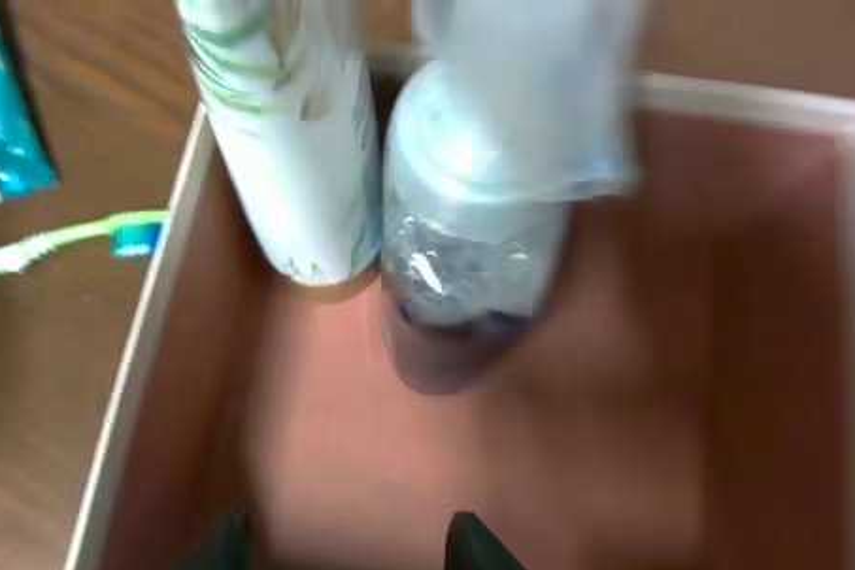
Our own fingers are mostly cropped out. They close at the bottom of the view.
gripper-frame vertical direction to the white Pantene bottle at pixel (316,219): up
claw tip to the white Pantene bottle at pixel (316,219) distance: 101 millimetres
